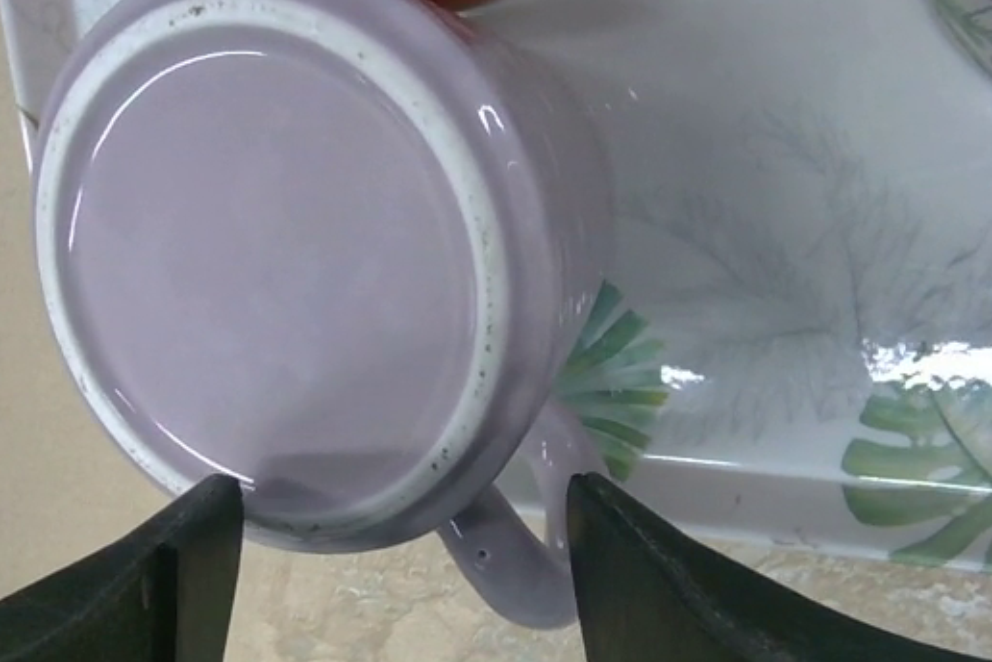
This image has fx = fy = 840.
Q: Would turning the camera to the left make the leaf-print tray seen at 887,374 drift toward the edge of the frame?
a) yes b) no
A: a) yes
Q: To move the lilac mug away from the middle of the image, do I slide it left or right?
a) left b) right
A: a) left
